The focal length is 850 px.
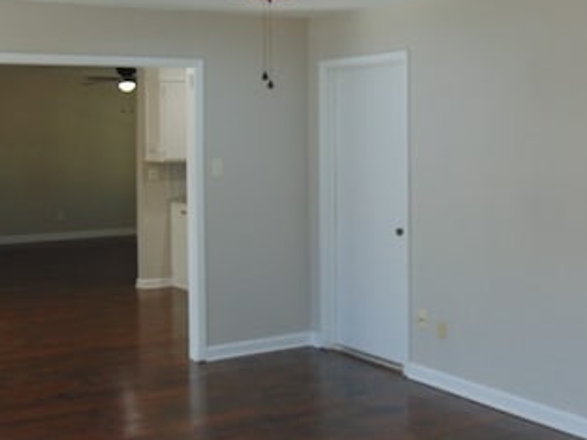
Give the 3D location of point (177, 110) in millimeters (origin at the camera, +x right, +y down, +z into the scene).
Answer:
(-1099, -1046, 7933)

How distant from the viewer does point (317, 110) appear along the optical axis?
6.13 m

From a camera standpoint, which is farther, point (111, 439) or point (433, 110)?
point (433, 110)

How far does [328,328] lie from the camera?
6279 millimetres

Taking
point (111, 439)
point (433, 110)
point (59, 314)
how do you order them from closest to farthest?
point (111, 439) < point (433, 110) < point (59, 314)

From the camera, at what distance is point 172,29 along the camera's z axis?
5544mm

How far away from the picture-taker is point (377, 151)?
19.0 feet

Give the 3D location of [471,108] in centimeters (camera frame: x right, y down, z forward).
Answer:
(102, -66, 504)

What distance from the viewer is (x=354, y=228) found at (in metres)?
6.05

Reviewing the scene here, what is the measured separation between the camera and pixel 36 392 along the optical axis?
5.08 m

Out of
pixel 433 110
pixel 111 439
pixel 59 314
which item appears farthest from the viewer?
pixel 59 314

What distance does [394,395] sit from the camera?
5210mm

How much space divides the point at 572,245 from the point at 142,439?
242 cm

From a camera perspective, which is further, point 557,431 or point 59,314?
point 59,314

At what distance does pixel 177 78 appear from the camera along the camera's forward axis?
786 cm

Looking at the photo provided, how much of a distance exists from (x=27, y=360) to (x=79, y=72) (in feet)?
21.2

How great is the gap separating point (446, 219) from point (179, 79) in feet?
11.6

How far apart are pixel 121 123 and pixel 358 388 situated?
7.64 metres

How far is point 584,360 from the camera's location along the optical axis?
455cm

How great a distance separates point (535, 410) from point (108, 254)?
680cm

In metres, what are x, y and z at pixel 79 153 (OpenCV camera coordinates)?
(-3.02, -0.94, 11.70)

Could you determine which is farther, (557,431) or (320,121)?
(320,121)

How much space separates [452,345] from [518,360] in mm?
490
